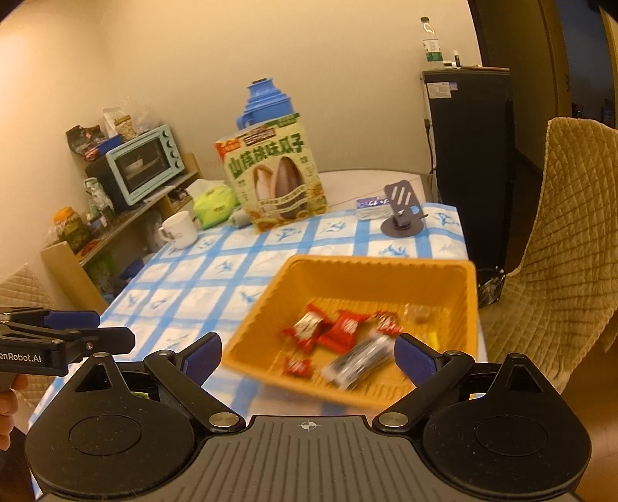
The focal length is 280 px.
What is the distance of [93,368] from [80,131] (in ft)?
5.602

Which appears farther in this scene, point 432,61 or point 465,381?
point 432,61

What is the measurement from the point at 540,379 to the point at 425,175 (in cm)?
80.2

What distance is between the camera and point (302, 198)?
0.670m

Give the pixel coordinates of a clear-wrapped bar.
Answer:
[357, 361]

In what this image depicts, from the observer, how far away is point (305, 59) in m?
1.005

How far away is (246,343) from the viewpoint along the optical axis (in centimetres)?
34.5

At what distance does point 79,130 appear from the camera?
105.4cm

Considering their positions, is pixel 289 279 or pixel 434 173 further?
pixel 434 173

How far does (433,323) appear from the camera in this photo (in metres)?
0.356

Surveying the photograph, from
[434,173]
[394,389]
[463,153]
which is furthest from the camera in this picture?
[434,173]

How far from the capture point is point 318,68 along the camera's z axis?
1.023 meters

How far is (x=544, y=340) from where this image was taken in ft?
1.846

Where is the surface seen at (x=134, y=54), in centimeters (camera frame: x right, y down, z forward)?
(-97.9, -119.6, 106.8)

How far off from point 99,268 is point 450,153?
166.5 centimetres

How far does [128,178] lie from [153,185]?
15.2 cm

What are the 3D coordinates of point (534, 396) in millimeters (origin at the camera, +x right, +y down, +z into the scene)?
(60, 34, 53)

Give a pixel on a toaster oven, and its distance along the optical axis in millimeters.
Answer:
(141, 164), 1244 millimeters

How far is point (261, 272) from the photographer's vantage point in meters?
0.561
